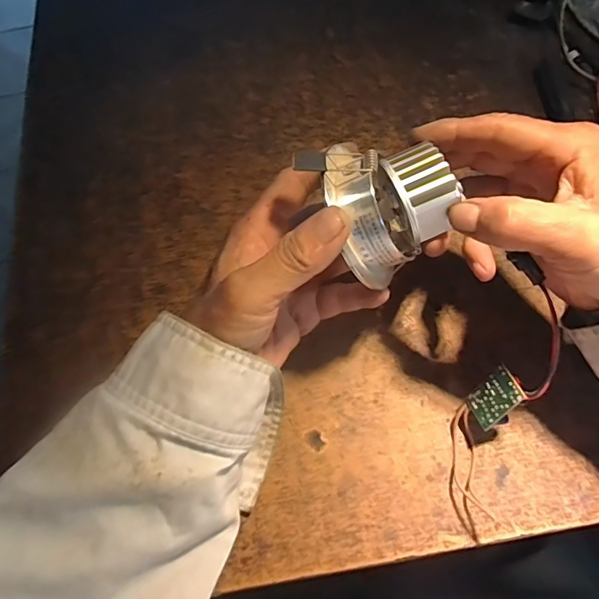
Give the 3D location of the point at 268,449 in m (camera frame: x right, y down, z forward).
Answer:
(-0.019, 0.095, 0.313)

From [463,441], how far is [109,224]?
0.998ft

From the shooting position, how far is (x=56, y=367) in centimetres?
33.6

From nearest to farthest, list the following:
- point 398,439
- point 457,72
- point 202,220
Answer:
point 398,439 → point 202,220 → point 457,72

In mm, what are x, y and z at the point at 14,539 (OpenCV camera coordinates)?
(-129, 108, 231)

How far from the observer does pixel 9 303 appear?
1.196ft

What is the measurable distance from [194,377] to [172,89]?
28.9 centimetres

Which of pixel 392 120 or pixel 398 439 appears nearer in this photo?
pixel 398 439

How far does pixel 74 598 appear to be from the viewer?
23.1 centimetres

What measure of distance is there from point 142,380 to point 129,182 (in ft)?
0.676

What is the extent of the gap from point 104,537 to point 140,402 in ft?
0.205

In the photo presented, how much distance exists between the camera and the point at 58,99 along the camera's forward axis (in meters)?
0.409

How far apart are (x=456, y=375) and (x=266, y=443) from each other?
0.448 feet

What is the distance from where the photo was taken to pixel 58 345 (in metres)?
0.344

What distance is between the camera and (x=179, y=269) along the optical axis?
1.191 ft

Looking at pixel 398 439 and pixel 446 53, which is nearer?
pixel 398 439

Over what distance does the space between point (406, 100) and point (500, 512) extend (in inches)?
13.10

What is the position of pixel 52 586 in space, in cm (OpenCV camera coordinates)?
(-11.1, 12.9, 23.0)

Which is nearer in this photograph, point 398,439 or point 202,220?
point 398,439

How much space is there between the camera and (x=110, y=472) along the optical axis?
0.231 meters

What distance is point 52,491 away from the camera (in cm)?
23.4

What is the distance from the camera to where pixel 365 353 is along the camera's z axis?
1.105 ft

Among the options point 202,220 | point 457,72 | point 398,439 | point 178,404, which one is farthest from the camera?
point 457,72
